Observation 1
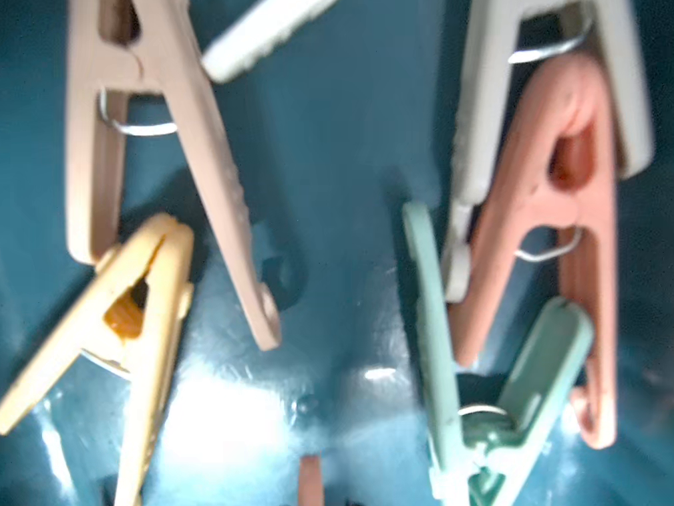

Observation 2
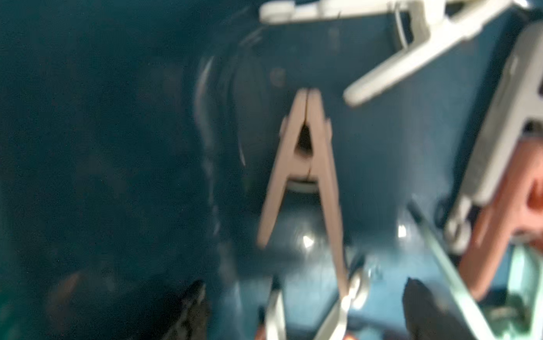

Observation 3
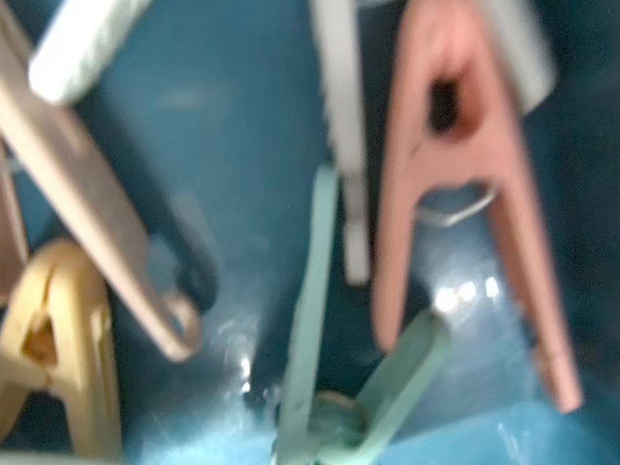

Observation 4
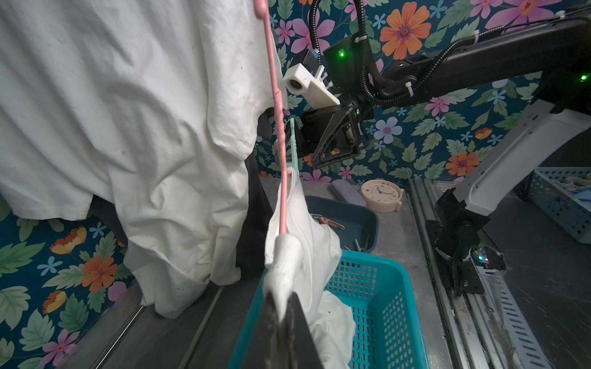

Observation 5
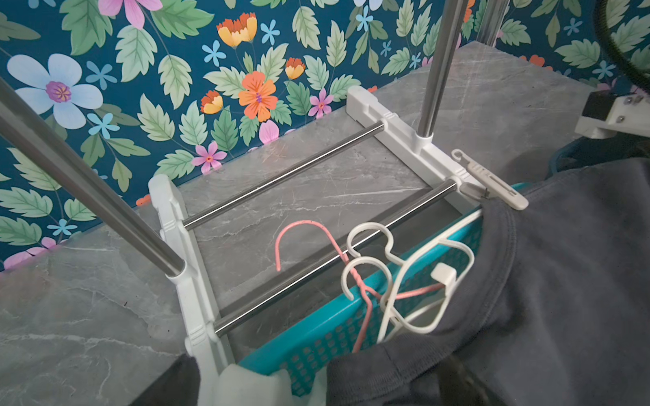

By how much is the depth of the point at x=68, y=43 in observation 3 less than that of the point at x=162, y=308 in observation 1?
2.3 cm
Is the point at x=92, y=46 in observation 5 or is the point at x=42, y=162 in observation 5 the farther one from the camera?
the point at x=92, y=46 in observation 5
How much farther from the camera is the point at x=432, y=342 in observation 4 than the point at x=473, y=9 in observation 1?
29.4 cm
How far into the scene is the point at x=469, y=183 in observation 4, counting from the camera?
40.7 cm
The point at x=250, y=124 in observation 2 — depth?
10.4 cm
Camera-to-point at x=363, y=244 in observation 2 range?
11.0 cm
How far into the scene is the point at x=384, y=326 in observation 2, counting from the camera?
11.9 cm
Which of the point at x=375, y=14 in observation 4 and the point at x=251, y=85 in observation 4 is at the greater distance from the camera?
the point at x=375, y=14 in observation 4
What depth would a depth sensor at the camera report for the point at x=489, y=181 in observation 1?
9.2 cm
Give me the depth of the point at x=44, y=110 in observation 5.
35.2 cm
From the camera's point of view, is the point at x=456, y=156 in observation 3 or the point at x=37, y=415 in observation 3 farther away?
the point at x=37, y=415 in observation 3
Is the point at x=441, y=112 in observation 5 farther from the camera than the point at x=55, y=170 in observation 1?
yep
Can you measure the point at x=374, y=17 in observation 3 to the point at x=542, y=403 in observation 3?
8.7 cm
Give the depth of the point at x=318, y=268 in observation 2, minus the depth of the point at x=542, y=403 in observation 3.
2.1 cm
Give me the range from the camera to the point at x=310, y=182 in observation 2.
10.4 cm
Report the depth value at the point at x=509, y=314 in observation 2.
10.0 cm
